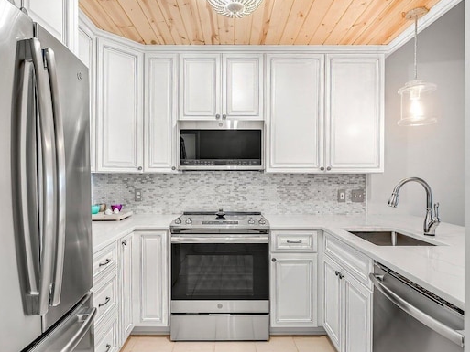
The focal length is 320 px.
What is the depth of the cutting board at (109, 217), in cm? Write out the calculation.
Opposite edges: (91, 217), (131, 216)
Actual size ~ 33.1 cm
Size in pixels = sqrt((131 - 91)**2 + (217 - 216)**2) = 40 px
Depth = focal length * actual size / size in pixels = 320 * 33.1 / 40 = 264.8 cm
